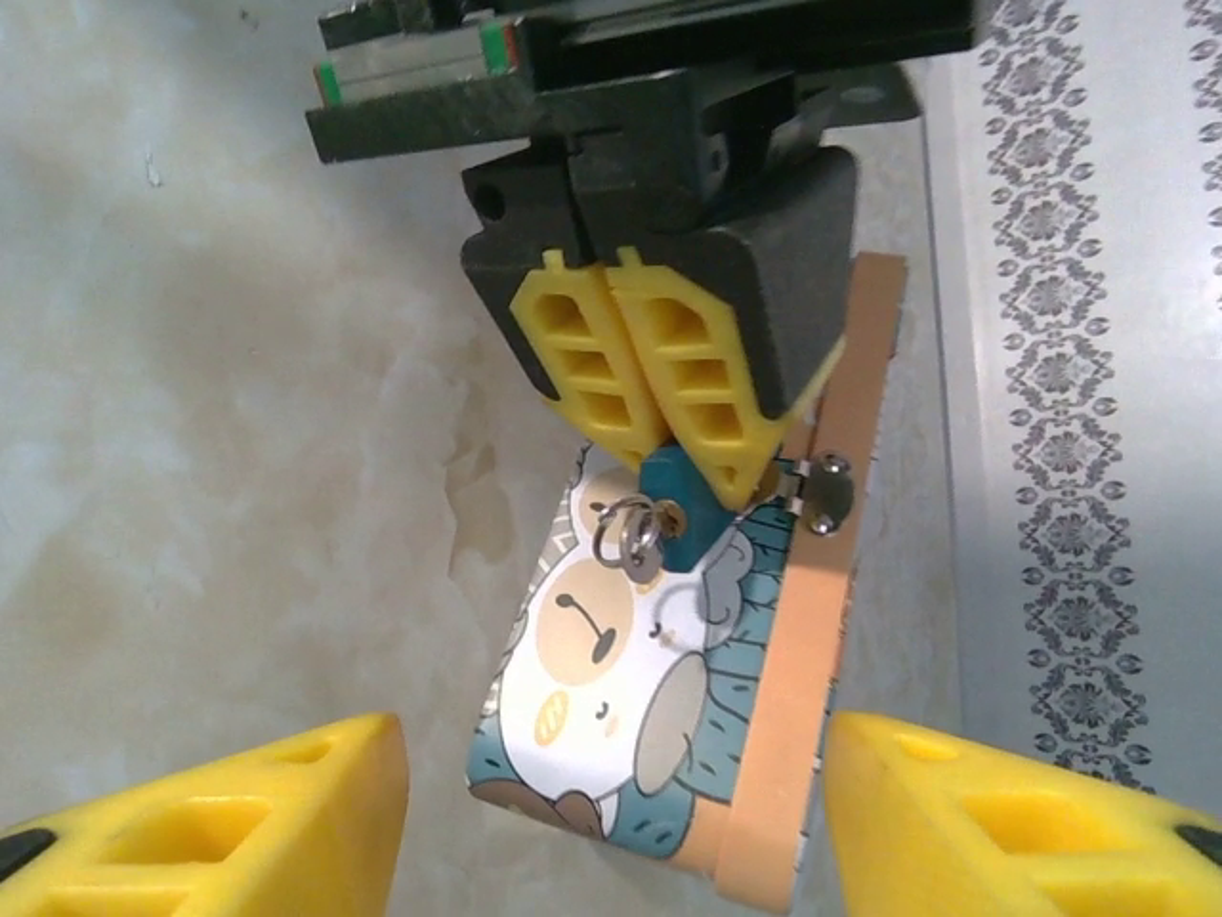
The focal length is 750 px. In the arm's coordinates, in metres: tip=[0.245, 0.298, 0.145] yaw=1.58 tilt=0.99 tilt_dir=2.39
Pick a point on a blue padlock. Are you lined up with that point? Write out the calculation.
Blue padlock: at (682, 501)
Spot straight below the gripper: (214, 683)
Gap right in the picture ≈ 0.044 m
Gap up in the picture ≈ 0.039 m
Picture right, in the arm's axes = (cos(yaw), sin(yaw)) = (cos(1.58), sin(1.58)) = (-0.009, 1.000)
Picture up, in the arm's axes = (-sin(yaw), cos(yaw)) = (-1.000, -0.009)
Move = gap right × picture right + gap up × picture up = 0.044 × (-0.009, 1.000) + 0.039 × (-1.000, -0.009) = (-0.039, 0.044) m
New position = tip + move = (0.245, 0.298) + (-0.039, 0.044) = (0.206, 0.342) m
Distance to move = √((-0.039)² + 0.044²) = 0.059 m
Lined up (within 0.02 m)? 0.059 ≥ 0.02, so no
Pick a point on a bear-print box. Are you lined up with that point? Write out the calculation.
Bear-print box: at (575, 660)
Spot straight below the gripper: (214, 683)
Gap right in the picture ≈ 0.049 m
Gap up in the picture ≈ 0.007 m
Picture right, in the arm's axes = (cos(yaw), sin(yaw)) = (cos(1.58), sin(1.58)) = (-0.009, 1.000)
Picture up, in the arm's axes = (-sin(yaw), cos(yaw)) = (-1.000, -0.009)
Move = gap right × picture right + gap up × picture up = 0.049 × (-0.009, 1.000) + 0.007 × (-1.000, -0.009) = (-0.007, 0.049) m
New position = tip + move = (0.245, 0.298) + (-0.007, 0.049) = (0.238, 0.347) m
Distance to move = √((-0.007)² + 0.049²) = 0.049 m
Lined up (within 0.02 m)? 0.049 ≥ 0.02, so no
